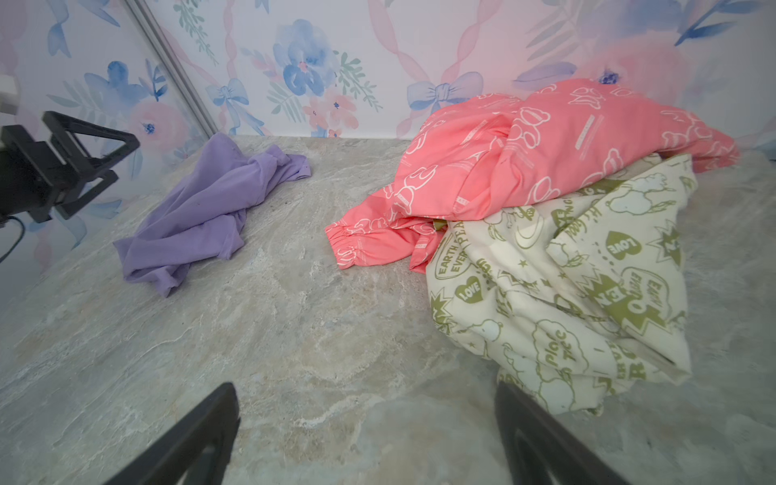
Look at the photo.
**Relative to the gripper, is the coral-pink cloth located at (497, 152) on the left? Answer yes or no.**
No

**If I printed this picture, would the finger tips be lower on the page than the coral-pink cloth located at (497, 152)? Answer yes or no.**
Yes

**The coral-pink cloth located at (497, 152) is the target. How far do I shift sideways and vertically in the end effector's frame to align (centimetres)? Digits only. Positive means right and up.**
(14, 4)

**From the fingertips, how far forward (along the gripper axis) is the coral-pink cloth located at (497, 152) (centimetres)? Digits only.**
23

